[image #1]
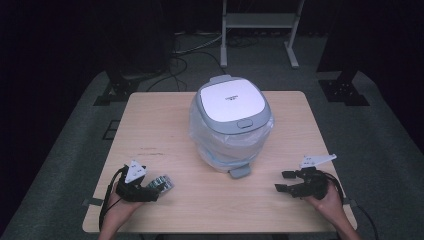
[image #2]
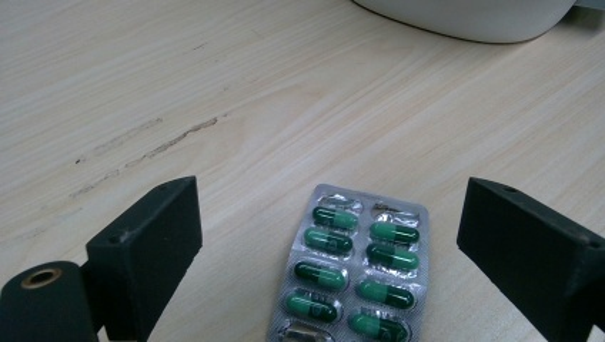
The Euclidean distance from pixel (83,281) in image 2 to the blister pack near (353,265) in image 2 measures 10.1 centimetres.
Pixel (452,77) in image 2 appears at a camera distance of 20.5 centimetres.
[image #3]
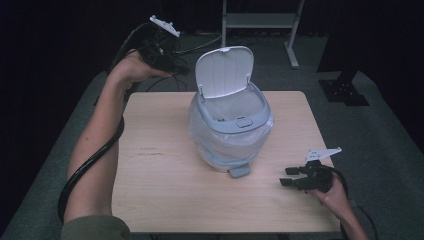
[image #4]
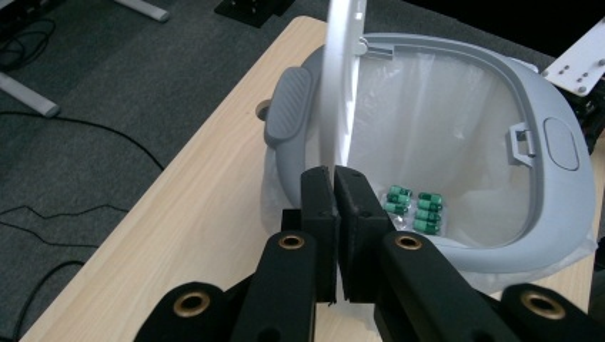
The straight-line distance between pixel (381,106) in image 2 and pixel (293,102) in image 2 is 5.7 centimetres.
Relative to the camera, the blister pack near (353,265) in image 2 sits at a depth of 13.4 centimetres.
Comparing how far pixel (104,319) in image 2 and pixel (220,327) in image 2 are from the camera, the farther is pixel (220,327) in image 2.
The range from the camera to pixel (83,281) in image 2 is 6.1 centimetres.
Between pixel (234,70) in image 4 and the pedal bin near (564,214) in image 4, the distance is 147.4 centimetres.
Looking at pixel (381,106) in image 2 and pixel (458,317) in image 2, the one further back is pixel (381,106) in image 2.
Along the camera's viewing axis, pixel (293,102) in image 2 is 20.3 centimetres out.
